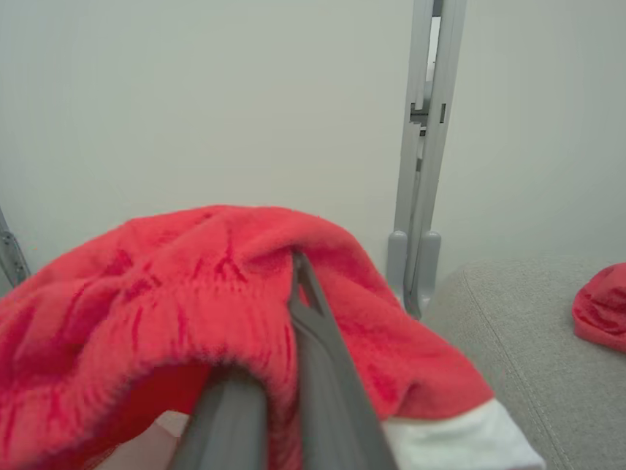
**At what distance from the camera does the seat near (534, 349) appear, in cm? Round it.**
Approximately 35 centimeters.

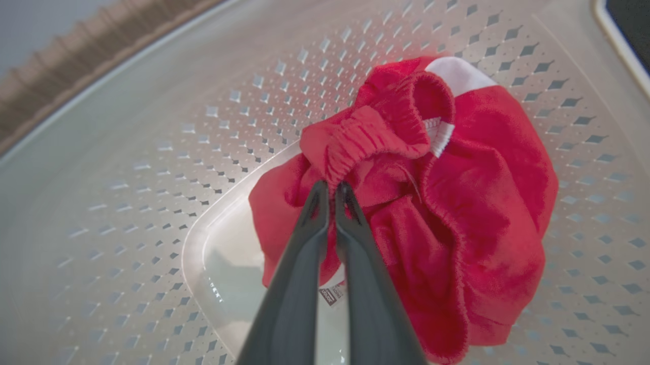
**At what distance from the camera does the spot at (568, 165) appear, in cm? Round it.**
Approximately 16 centimeters.

